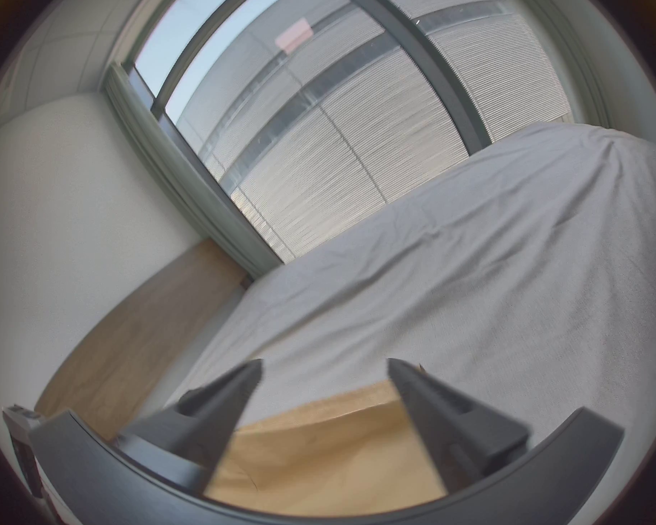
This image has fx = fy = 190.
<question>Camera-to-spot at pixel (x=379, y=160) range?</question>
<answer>Roughly 0.886 m</answer>
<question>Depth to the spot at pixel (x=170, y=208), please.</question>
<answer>Roughly 1.071 m</answer>
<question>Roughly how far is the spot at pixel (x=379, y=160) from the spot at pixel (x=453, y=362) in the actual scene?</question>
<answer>Roughly 0.970 m</answer>
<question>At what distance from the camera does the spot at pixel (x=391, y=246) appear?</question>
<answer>Roughly 0.485 m</answer>
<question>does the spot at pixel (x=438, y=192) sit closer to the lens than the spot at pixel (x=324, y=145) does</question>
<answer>Yes</answer>
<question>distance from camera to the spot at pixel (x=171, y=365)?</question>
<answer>Roughly 0.672 m</answer>
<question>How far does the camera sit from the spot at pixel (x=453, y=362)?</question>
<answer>Roughly 0.174 m</answer>
